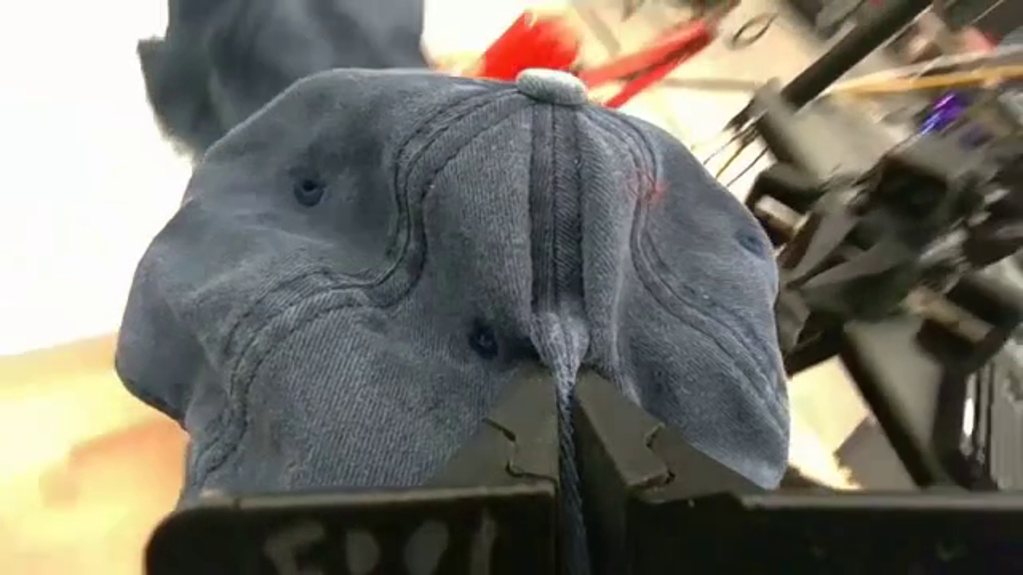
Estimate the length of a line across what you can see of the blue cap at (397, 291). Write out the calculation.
Actual size ≈ 16.5 cm
Edges: (149, 247), (781, 361)
Size in the image = √((781 − 149)² + (361 − 247)²) = 642 px
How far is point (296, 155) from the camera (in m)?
0.135
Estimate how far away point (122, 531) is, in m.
0.337
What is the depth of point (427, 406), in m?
0.109
